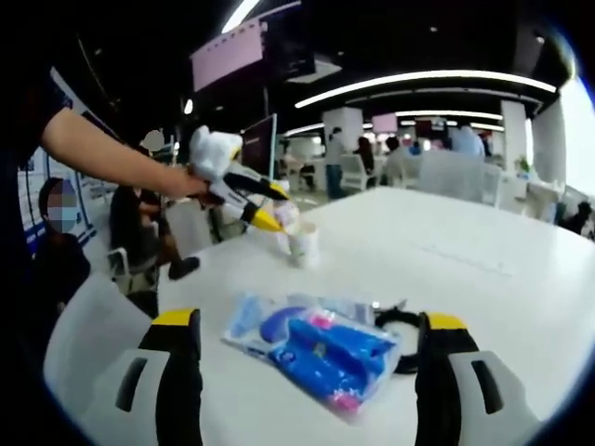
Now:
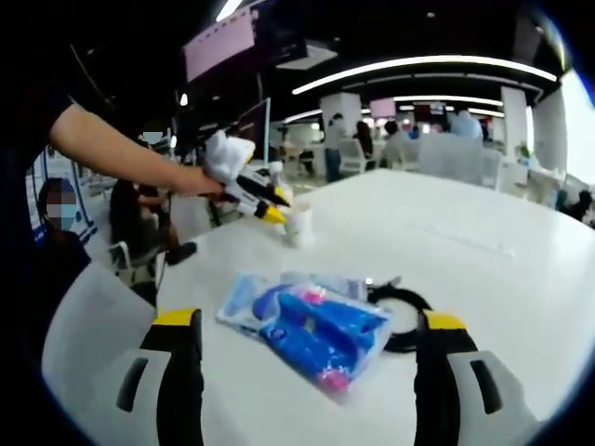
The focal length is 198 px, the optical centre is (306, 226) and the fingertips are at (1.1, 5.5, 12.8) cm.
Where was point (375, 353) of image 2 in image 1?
[386, 377]
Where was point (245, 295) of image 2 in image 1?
[252, 316]
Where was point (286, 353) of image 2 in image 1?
[296, 376]
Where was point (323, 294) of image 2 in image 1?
[331, 318]
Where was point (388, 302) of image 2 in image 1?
[395, 325]
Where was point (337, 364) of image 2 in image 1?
[348, 387]
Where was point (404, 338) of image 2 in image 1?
[411, 360]
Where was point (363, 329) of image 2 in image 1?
[372, 353]
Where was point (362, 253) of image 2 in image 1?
[367, 275]
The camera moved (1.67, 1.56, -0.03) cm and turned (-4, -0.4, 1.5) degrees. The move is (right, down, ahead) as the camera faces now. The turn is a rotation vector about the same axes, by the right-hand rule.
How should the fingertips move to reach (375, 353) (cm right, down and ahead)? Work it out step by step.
Same point in image 1: (386, 377)
Lens distortion: too large to triangulate
Estimated depth ≈ 14.8 cm
Right of the camera ≈ 6.5 cm
Down from the camera ≈ 11.9 cm
Offset = (right, down, depth) - fingertips = (6.5, 11.9, 14.8) - (1.1, 5.5, 12.8) = (5.4, 6.4, 2.0) cm
Is that point where the fingertips would close? no
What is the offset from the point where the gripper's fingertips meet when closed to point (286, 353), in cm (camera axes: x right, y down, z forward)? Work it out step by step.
Same point in image 1: (296, 376)
Lens distortion: too large to triangulate
Estimated depth ≈ 19.0 cm
Right of the camera ≈ -2.2 cm
Down from the camera ≈ 14.5 cm
Offset = (right, down, depth) - fingertips = (-2.2, 14.5, 19.0) - (1.1, 5.5, 12.8) = (-3.3, 9.0, 6.2) cm
Is that point where the fingertips would close? no
